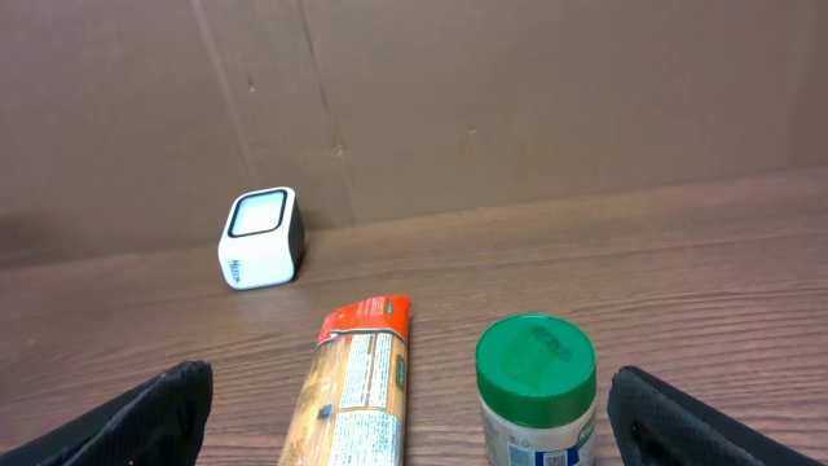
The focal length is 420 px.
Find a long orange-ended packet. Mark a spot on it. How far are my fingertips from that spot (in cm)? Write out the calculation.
Where the fingertips would meet: pixel (409, 385), depth ≈ 9.5 cm
Long orange-ended packet: pixel (349, 414), depth ≈ 27.9 cm
Forward = object depth − fingertip depth = 27.9 − 9.5 = 18.4 cm
Right of the fingertips ≈ -4.0 cm
Down from the fingertips ≈ 8.8 cm
Total distance = √(forward² + right² + down²) = √(18.4² + (-4.0)² + 8.8²) = 20.8 cm
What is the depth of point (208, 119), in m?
0.610
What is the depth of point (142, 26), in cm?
55.9
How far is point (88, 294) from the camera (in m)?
0.608
